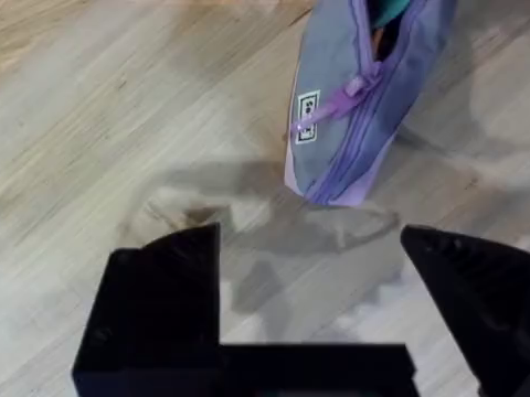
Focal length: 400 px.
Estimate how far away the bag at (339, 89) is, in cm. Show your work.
True span ≈ 8.4 cm
Opposite edges: (295, 78), (409, 107)
Span in the image = √((409 - 295)² + (107 - 78)²) = 118 px
Distance = focal length · true span / span in the image = 400 · 8.4 / 118 = 28.5 cm
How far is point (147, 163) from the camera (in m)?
0.369
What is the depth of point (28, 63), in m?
0.378
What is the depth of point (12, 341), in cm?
37.2
